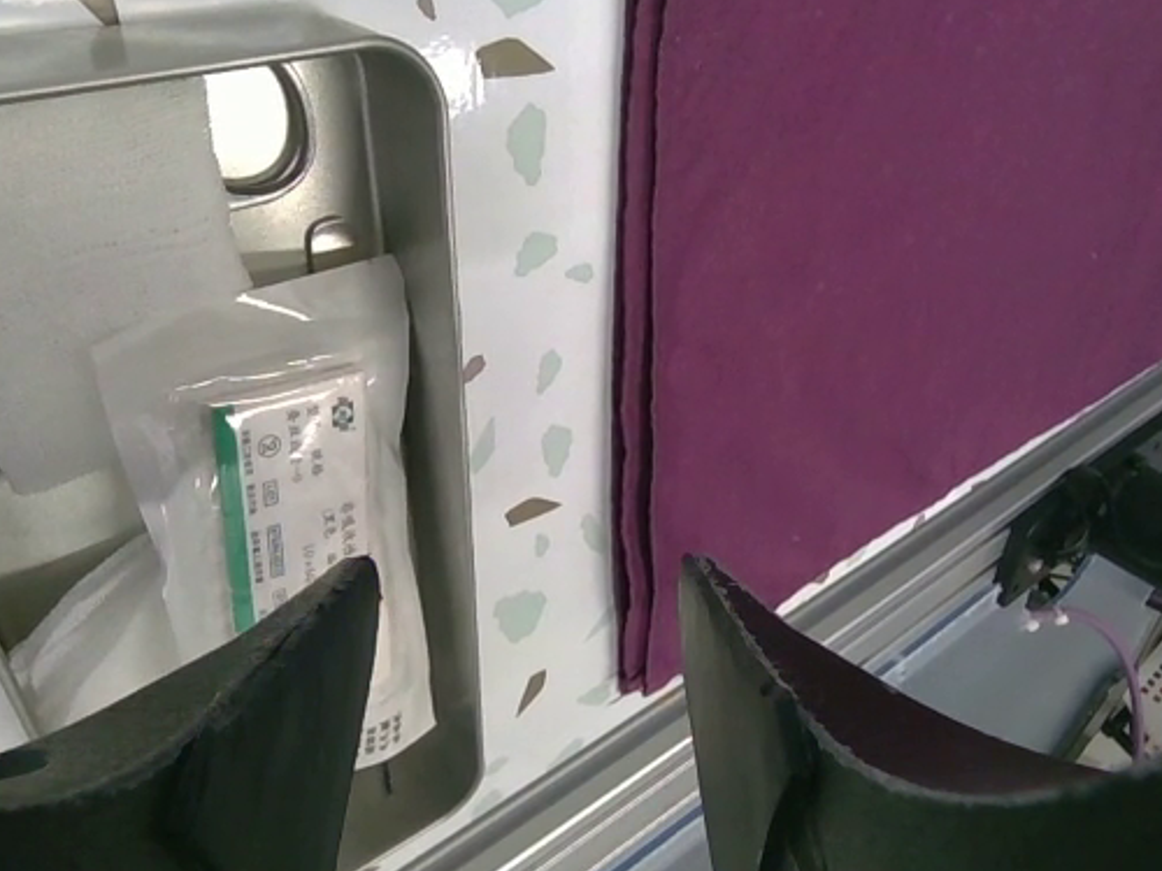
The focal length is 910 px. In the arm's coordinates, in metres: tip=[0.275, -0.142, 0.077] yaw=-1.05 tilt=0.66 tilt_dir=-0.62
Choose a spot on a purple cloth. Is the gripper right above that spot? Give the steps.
Purple cloth: pixel (940, 142)
Going straight down, the gripper lands at: (378, 409)
Gap right in the picture ≈ 0.195 m
Gap up in the picture ≈ 0.021 m
Picture right, in the arm's axes = (cos(yaw), sin(yaw)) = (cos(-1.05), sin(-1.05)) = (0.498, -0.867)
Picture up, in the arm's axes = (-sin(yaw), cos(yaw)) = (0.867, 0.498)
Move = gap right × picture right + gap up × picture up = 0.195 × (0.498, -0.867) + 0.021 × (0.867, 0.498) = (0.115, -0.159) m
Target = tip + move = (0.275, -0.142) + (0.115, -0.159) = (0.390, -0.301) m
Length of the move = √(0.115² + (-0.159)²) = 0.196 m
Lined up (within 0.02 m)? 0.196 ≥ 0.02, so no
